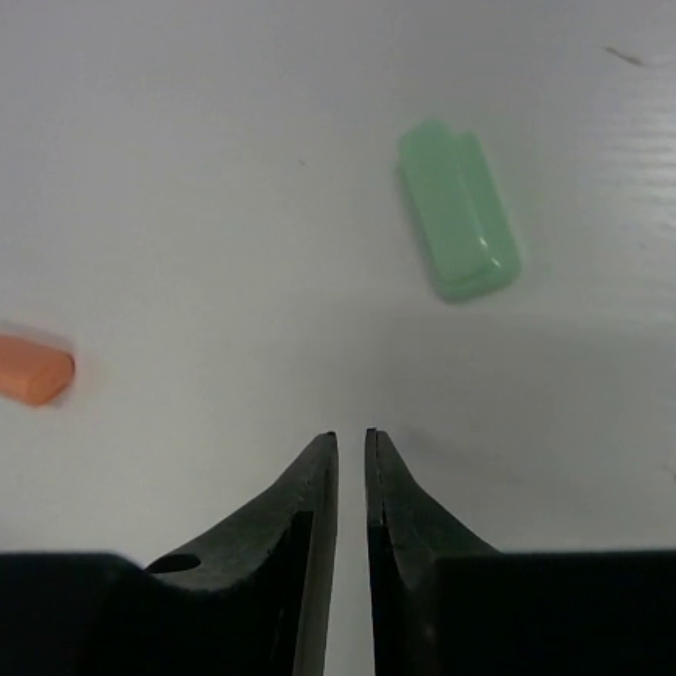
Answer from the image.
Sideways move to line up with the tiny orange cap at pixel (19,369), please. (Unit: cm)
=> Left by 12.4 cm
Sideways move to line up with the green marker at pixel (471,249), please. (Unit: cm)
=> Right by 3.2 cm
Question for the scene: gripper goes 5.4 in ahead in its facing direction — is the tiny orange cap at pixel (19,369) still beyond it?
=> No
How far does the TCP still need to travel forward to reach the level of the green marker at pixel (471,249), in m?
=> Around 0.051 m
